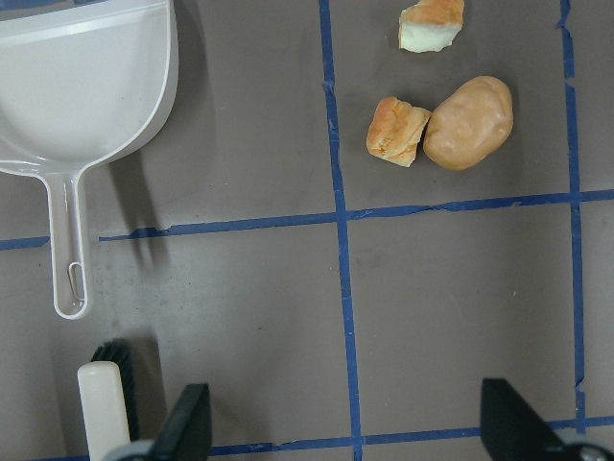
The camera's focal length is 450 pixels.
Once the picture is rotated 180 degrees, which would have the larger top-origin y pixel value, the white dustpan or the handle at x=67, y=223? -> the white dustpan
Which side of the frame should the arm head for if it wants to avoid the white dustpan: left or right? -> right
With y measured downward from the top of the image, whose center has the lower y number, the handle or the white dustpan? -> the white dustpan
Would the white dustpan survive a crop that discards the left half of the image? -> no
